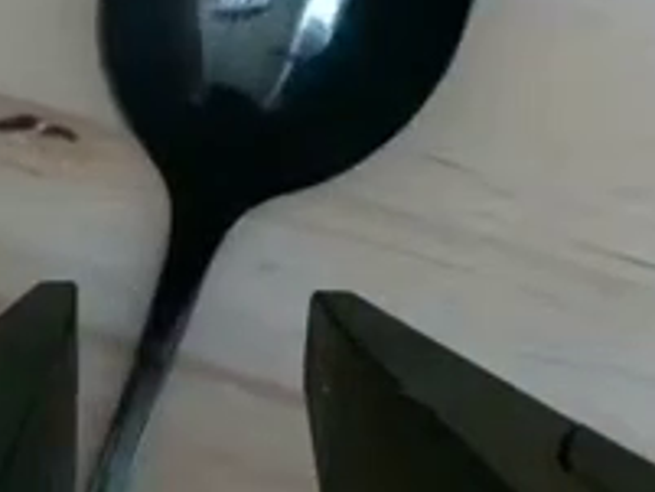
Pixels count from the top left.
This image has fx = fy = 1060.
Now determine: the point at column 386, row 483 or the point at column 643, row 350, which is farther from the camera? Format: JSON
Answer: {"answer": "point at column 643, row 350"}
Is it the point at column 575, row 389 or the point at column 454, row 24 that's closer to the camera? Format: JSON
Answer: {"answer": "point at column 454, row 24"}
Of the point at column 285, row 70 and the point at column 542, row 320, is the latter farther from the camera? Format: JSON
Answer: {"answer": true}
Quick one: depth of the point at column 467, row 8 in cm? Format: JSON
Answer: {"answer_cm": 11.3}
